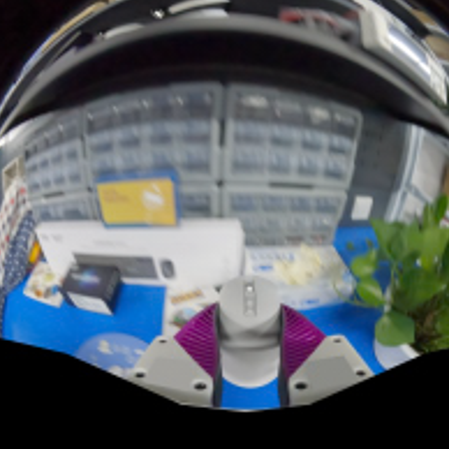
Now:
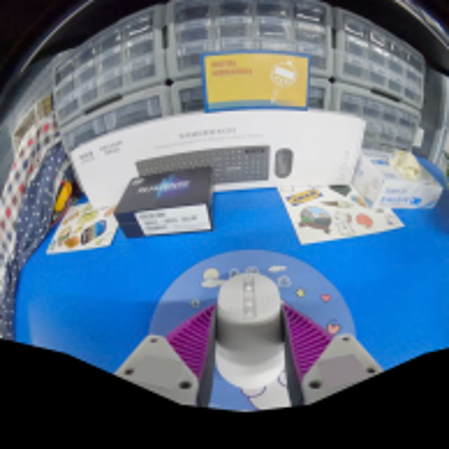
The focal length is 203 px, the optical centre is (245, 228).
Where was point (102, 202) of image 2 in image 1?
[57, 269]
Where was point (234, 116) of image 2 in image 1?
[123, 234]
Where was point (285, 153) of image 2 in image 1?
[167, 262]
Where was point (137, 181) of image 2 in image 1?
[73, 266]
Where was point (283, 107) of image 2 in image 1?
[157, 227]
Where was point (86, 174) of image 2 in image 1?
[46, 249]
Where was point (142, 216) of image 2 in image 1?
[72, 296]
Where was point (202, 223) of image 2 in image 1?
[104, 309]
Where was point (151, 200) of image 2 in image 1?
[77, 286]
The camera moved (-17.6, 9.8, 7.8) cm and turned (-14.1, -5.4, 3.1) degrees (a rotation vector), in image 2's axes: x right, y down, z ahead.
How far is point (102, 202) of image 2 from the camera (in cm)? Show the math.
In image 1: (57, 269)
Lens distortion: too large to triangulate
Estimated depth ~ 32.6 cm
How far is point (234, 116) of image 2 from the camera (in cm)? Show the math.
In image 1: (123, 234)
Lens distortion: too large to triangulate
Estimated depth ~ 25.5 cm
